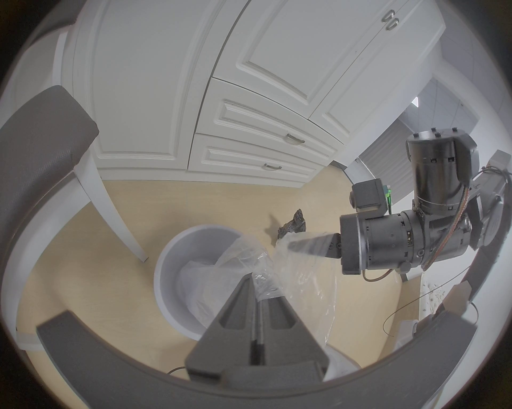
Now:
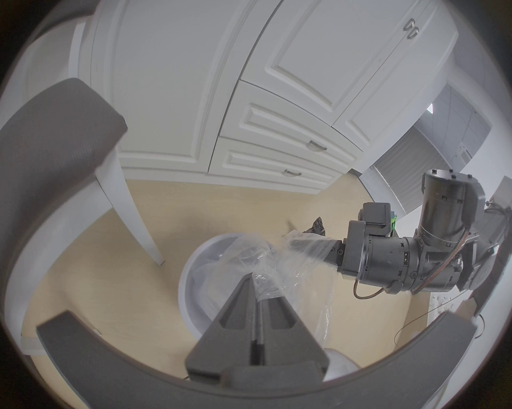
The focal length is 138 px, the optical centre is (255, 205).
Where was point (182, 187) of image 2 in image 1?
[163, 186]
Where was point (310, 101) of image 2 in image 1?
[284, 94]
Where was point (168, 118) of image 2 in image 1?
[145, 118]
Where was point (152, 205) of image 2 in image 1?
[134, 204]
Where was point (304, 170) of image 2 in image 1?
[284, 164]
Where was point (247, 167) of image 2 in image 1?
[226, 163]
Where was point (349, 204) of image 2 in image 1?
[335, 197]
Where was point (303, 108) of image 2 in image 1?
[277, 102]
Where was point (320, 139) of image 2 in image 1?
[297, 132]
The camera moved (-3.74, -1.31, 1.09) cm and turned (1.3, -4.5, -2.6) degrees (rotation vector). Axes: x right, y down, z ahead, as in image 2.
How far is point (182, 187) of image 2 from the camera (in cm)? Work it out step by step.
Match in image 1: (163, 186)
Lens distortion: too large to triangulate
Estimated depth ≈ 54.7 cm
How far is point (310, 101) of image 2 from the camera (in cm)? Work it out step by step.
Match in image 1: (284, 94)
Lens distortion: too large to triangulate
Estimated depth ≈ 36.4 cm
